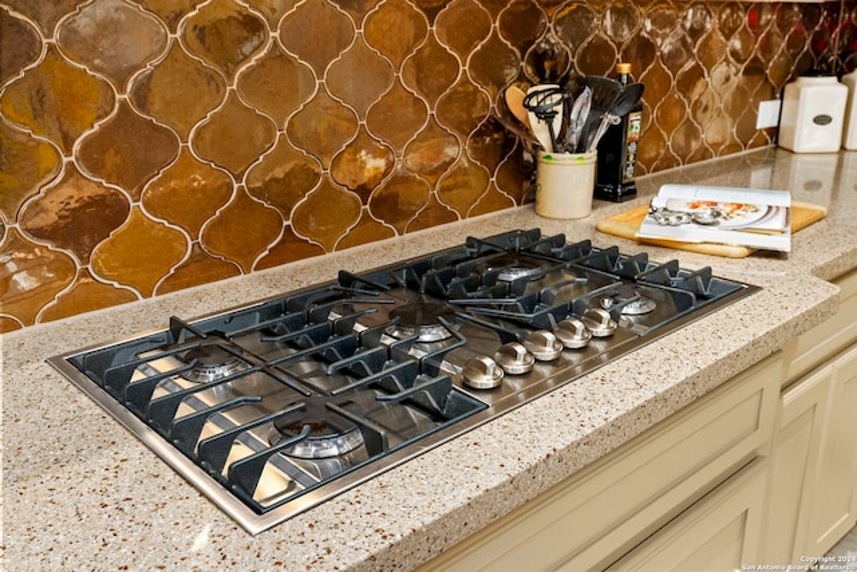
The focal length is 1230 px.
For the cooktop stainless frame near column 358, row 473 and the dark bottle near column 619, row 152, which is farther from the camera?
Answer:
the dark bottle
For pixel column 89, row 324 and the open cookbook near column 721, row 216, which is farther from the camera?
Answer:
the open cookbook near column 721, row 216
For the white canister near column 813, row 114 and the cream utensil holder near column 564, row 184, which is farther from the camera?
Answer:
the white canister
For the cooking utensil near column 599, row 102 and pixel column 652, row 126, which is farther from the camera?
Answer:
pixel column 652, row 126
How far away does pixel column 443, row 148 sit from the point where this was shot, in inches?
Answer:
approximately 103.1 in
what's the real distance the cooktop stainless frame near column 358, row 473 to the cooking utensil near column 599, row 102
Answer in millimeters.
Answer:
approximately 1199 mm
